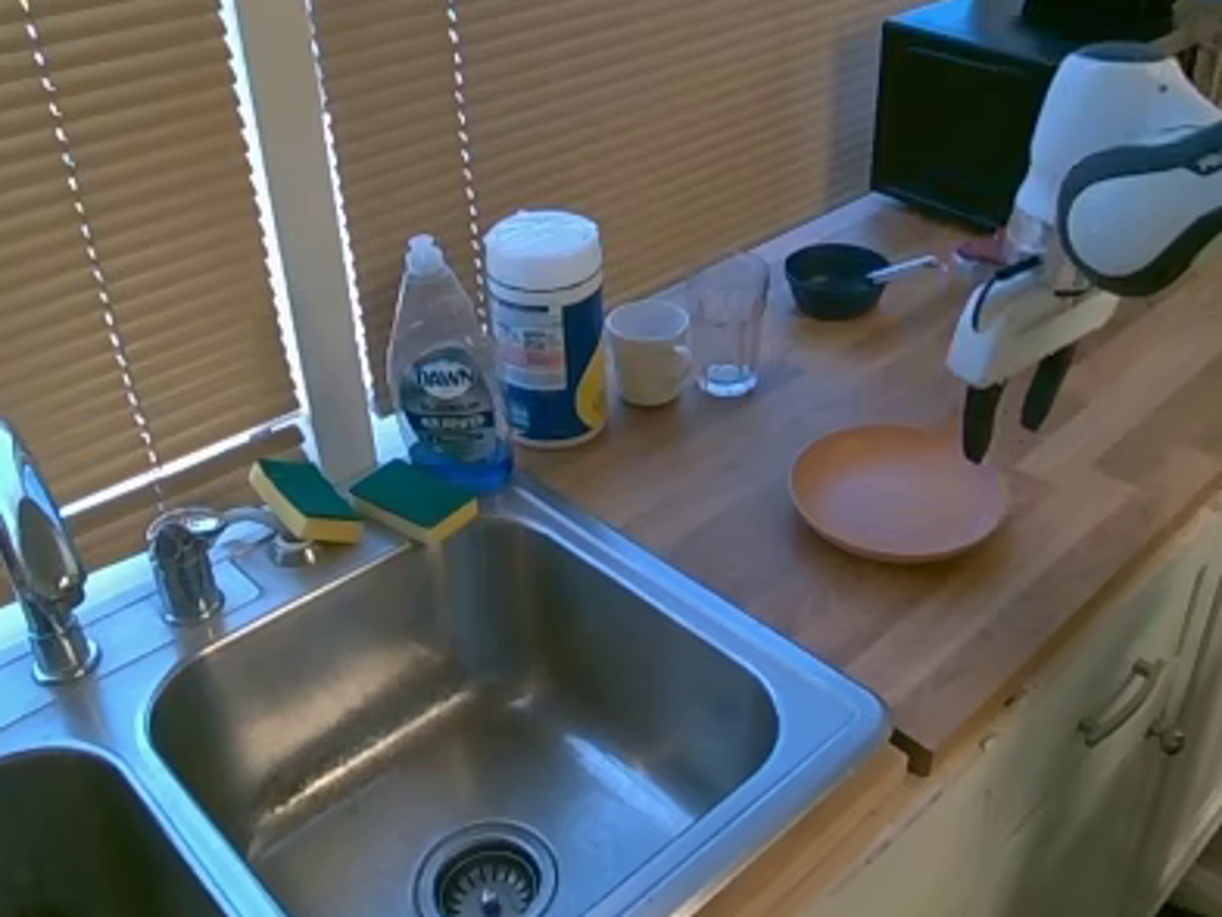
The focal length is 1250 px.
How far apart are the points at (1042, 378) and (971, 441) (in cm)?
9.5
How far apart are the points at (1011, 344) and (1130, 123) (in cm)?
18.6
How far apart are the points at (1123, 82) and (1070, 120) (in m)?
0.04
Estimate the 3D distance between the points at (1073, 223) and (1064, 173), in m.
0.10
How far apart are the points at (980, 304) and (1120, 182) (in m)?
0.16
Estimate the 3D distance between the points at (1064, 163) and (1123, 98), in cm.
6.1
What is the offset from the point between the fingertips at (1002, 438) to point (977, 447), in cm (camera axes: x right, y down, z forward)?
-3.2, 0.5, -4.1
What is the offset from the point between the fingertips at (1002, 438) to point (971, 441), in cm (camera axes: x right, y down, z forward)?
-3.7, 0.0, -3.9
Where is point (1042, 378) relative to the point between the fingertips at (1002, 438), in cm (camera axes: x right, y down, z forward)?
3.4, -5.1, -0.3
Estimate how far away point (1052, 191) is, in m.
0.93
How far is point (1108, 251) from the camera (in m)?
0.81
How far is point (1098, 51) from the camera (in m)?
0.89
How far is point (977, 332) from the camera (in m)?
0.95
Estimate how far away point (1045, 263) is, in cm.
95.0
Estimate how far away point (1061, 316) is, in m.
1.00
